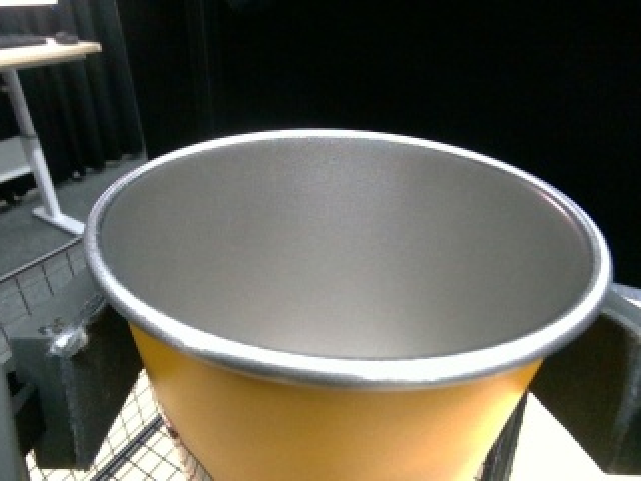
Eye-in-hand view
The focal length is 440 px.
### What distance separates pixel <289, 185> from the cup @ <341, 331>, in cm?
4.5 centimeters.

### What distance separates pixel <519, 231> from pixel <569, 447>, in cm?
29.7 centimeters.

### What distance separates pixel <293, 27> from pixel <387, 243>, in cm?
144.3 centimeters.

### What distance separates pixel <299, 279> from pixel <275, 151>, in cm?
3.7 centimeters.

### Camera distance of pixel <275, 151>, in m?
0.093 meters.

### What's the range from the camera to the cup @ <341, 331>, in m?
0.121 meters.

